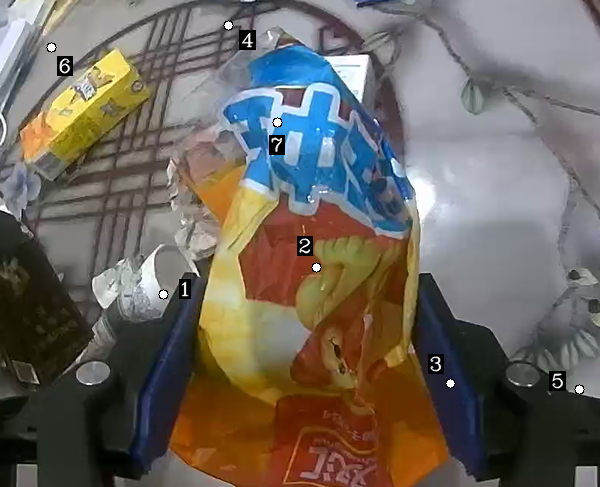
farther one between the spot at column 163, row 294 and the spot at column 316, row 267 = spot at column 163, row 294
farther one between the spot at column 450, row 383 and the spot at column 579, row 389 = spot at column 579, row 389
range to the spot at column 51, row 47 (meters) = 0.507
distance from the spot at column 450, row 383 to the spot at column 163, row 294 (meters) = 0.201
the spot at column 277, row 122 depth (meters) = 0.093
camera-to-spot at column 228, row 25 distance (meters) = 0.405
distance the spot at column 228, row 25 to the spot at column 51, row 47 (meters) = 0.285
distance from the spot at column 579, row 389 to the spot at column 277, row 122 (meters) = 0.223
